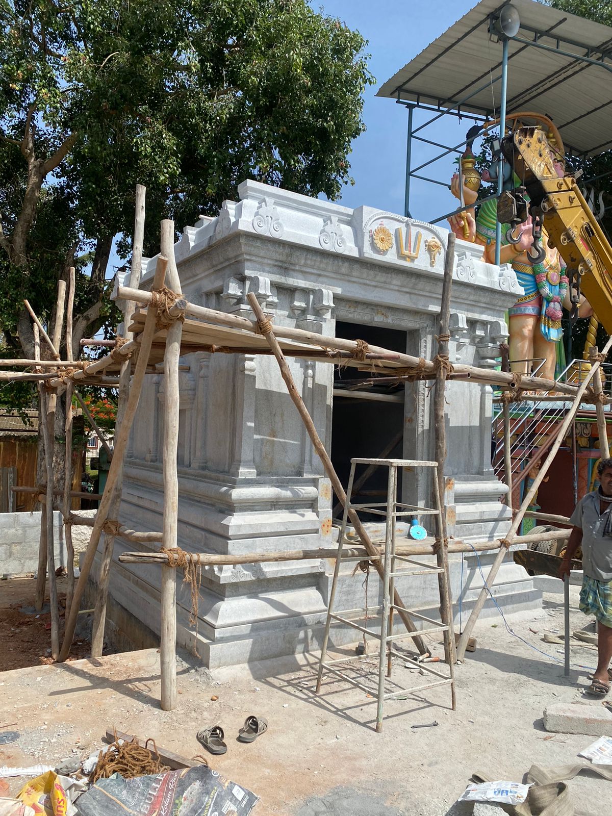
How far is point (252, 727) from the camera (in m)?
4.426
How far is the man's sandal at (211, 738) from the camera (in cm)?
421.5
